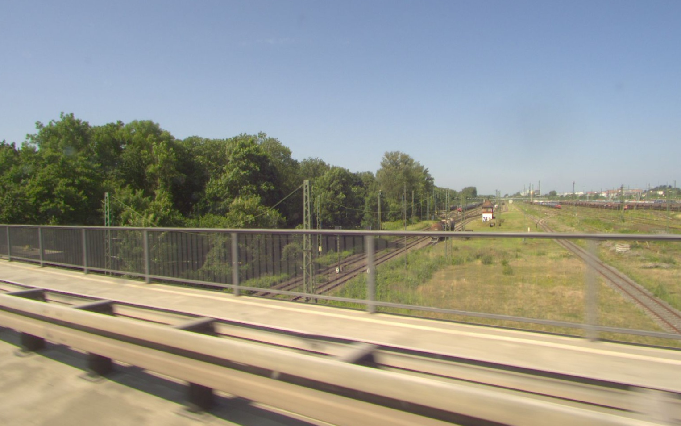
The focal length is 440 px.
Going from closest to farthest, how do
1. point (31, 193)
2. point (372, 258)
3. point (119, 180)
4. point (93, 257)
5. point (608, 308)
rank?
point (372, 258) < point (93, 257) < point (608, 308) < point (31, 193) < point (119, 180)

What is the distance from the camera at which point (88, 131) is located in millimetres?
68591

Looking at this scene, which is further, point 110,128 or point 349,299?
point 110,128

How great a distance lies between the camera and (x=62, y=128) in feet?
219

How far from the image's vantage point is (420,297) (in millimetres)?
42977

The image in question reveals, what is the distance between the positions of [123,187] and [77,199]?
26.0 ft

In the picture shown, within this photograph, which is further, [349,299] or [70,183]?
[70,183]

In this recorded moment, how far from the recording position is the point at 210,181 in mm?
77002

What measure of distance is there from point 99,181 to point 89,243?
56930 millimetres

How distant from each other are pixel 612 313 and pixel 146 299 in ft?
130

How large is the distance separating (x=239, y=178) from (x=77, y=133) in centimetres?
2545

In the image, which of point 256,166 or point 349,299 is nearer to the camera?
point 349,299

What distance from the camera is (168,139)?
244 feet

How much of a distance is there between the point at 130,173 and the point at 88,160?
21.7ft

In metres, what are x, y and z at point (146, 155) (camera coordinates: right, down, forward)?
(-33.30, -9.48, 75.35)

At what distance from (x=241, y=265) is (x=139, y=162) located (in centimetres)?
7165

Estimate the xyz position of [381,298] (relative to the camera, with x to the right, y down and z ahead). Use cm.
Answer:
(378, 755, 3985)

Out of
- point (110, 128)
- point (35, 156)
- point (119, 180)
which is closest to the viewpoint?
point (35, 156)

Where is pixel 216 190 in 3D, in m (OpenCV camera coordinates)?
(-21.46, -3.81, 75.98)

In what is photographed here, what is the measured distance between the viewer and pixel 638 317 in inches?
1387

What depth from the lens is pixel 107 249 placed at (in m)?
8.85

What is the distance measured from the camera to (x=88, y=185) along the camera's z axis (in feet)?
194

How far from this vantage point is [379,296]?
40518mm
